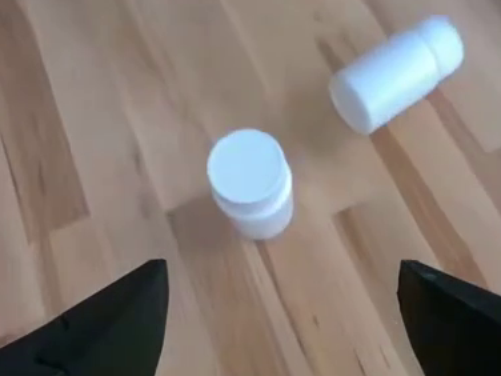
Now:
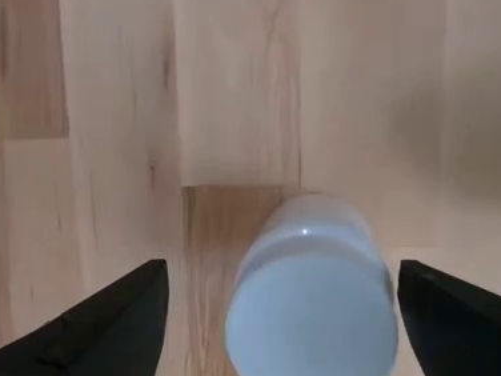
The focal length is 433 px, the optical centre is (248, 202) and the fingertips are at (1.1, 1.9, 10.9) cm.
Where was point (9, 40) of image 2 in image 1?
[45, 175]
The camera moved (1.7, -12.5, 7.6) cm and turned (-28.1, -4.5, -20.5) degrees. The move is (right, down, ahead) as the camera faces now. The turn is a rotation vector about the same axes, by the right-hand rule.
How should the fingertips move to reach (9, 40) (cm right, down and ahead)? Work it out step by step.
Same point in image 1: (45, 175)
Lens distortion: small
Without the rotation = (45, 175) rotated by (28.1, 4.5, 20.5) degrees = (115, -138)
Disparity in y = -138 − 40 = -178 px
Pixels from centre = -138 − 202 = -340 px
Depth = (focal length × move down − pixels from centre × move ahead) ÷ disparity = (433 × (-12.5) − (-340) × 7.6) ÷ (-178) = (-5412.5 − (-2584)) ÷ (-178) = -2828.5 ÷ (-178) = 15.9 cm
Right of the camera = (x − centre x) × depth ÷ focal length = (9 − 248) × 15.9 ÷ 433 = -8.8 cm
Down from the camera = (y − centre y) × depth ÷ focal length = (40 − 202) × 15.9 ÷ 433 = -5.9 cm
From the fingertips = (right, down, depth) − fingertips = (-8.8, -5.9, 15.9) − (1.1, 1.9, 10.9) = (-9.9, -7.8, 5.0) cm
Between the fingers? no
